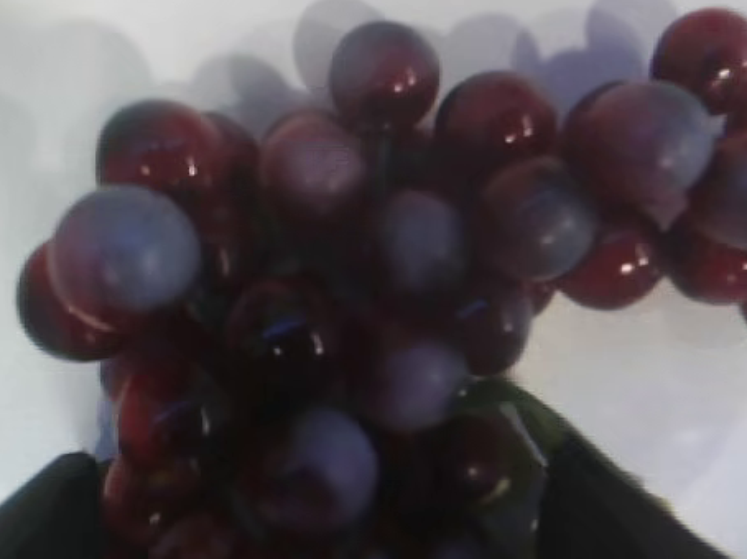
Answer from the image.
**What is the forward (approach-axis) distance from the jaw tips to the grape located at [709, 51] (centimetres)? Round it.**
4

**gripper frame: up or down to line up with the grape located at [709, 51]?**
up

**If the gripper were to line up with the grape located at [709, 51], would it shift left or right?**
right

